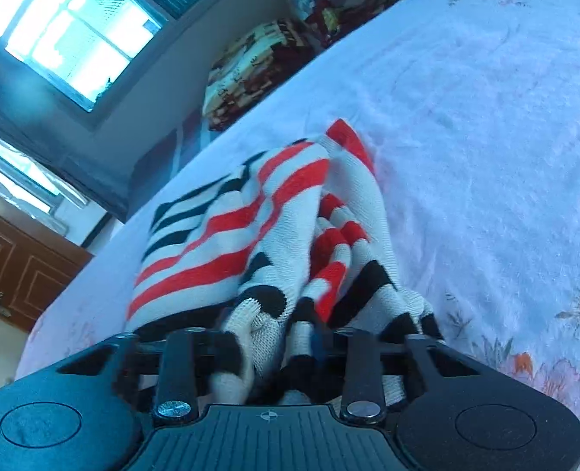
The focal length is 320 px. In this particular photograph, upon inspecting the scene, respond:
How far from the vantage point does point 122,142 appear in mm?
1761

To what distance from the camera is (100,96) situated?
1593 millimetres

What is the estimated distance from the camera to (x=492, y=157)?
0.18 meters

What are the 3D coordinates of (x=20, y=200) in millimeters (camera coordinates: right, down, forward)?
(-3388, -456, 2991)

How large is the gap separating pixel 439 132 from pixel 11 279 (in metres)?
2.62

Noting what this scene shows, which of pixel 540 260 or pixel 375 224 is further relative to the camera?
pixel 375 224

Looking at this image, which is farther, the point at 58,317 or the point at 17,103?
the point at 17,103

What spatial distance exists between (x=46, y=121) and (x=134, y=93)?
63.2cm

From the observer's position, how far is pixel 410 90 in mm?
264

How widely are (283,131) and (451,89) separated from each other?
7.94 inches

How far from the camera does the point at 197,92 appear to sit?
1672 millimetres

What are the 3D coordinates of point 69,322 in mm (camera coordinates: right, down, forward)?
(-465, 187, 550)

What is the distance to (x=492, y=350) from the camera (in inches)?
5.13

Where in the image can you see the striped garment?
[269, 242]

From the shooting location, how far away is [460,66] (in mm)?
236

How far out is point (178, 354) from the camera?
7.7 centimetres

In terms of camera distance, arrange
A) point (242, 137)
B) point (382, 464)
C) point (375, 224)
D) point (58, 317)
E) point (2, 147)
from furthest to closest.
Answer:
point (2, 147), point (58, 317), point (242, 137), point (375, 224), point (382, 464)

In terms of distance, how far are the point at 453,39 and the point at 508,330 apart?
28.7 cm
